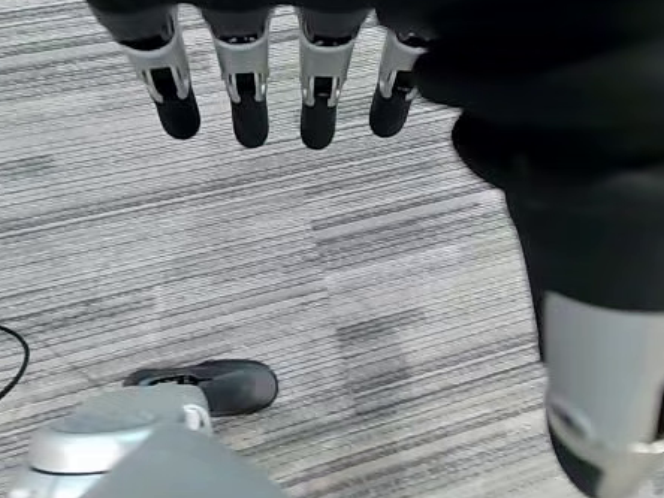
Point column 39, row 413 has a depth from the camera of 21.2 inches.
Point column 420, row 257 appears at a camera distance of 25.8 inches.
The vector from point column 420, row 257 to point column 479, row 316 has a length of 4.6 inches.
